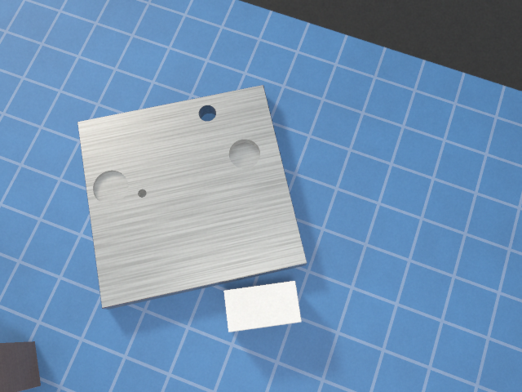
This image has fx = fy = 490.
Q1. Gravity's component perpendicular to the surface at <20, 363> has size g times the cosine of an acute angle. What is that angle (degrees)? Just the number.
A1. 90

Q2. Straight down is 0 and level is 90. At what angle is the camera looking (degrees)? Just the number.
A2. 15

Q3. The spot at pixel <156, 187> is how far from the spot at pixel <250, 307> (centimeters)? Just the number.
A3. 11.9

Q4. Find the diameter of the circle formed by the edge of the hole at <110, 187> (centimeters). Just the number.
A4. 2.7

